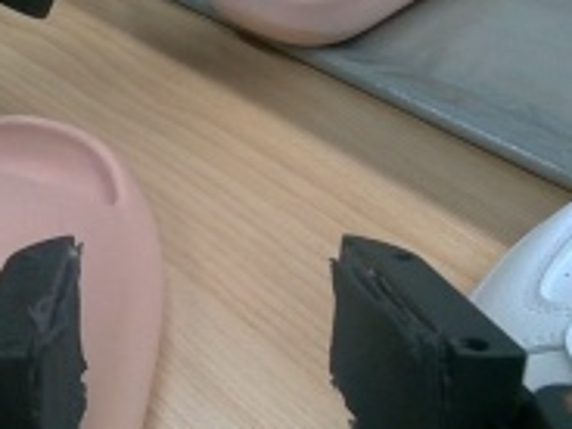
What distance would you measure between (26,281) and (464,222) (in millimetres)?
233

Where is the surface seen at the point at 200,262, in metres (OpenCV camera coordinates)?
(-0.035, 0.019, 0.269)

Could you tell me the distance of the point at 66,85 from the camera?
35.3cm

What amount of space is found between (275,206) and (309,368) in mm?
81

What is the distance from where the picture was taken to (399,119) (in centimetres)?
34.0

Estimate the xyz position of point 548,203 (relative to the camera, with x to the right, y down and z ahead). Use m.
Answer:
(0.105, -0.004, 0.303)

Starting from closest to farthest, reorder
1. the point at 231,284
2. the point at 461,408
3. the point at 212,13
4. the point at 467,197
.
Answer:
1. the point at 461,408
2. the point at 231,284
3. the point at 467,197
4. the point at 212,13

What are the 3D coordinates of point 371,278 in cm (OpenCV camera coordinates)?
(1.1, 0.9, 9.5)

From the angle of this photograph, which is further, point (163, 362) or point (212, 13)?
point (212, 13)

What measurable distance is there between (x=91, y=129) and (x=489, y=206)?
0.604 feet

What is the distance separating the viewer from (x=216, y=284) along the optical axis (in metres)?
0.262

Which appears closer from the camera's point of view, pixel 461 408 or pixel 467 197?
pixel 461 408

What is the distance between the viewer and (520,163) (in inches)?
12.47

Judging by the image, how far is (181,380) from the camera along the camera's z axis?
0.230m

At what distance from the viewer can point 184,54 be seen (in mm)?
376

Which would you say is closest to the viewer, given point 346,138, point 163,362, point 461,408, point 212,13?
point 461,408

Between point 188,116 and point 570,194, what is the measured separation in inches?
6.74

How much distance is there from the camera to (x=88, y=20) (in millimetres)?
402

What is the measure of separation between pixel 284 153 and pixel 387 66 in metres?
0.081

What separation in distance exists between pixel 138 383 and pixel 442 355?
0.496 feet

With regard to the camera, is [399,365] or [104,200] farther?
[104,200]

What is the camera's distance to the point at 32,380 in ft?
0.222

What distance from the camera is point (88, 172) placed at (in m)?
0.254
